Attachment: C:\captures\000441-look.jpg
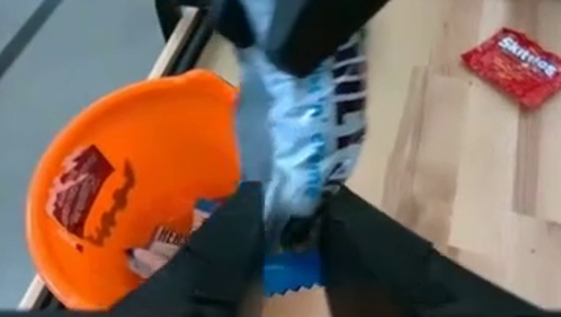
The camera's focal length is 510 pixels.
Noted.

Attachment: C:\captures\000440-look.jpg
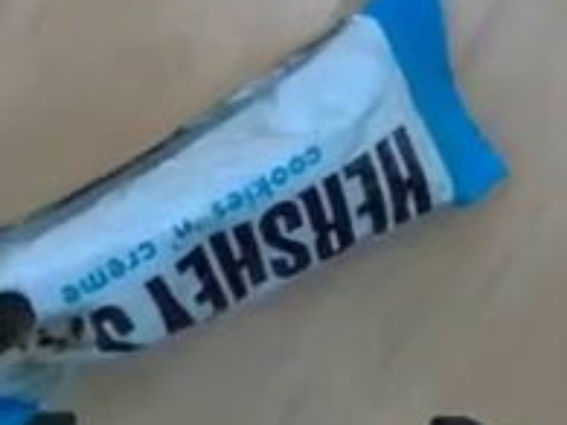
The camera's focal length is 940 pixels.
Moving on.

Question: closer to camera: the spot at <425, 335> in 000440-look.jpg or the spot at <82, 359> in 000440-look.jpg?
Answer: The spot at <82, 359> in 000440-look.jpg sits closer.

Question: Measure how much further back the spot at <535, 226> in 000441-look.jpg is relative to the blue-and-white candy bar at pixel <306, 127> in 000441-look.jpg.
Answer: The spot at <535, 226> in 000441-look.jpg sits 33.2cm further back.

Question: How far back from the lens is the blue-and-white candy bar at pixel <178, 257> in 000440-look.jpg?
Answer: I'd say 11.9cm.

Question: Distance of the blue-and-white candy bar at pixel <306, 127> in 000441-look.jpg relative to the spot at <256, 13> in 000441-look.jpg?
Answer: They're about 2.3cm apart.

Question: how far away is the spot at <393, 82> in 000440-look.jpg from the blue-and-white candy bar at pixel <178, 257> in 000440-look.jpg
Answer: It's about 3.7cm.

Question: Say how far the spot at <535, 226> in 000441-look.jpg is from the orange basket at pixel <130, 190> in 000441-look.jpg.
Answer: It's about 32.5cm.

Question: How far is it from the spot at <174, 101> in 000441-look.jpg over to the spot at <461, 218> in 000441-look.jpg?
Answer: About 25.2cm apart.

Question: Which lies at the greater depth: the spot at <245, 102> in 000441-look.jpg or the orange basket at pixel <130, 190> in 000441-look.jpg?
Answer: The more distant is the orange basket at pixel <130, 190> in 000441-look.jpg.

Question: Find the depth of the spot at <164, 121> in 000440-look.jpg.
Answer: Approximately 13.4cm.

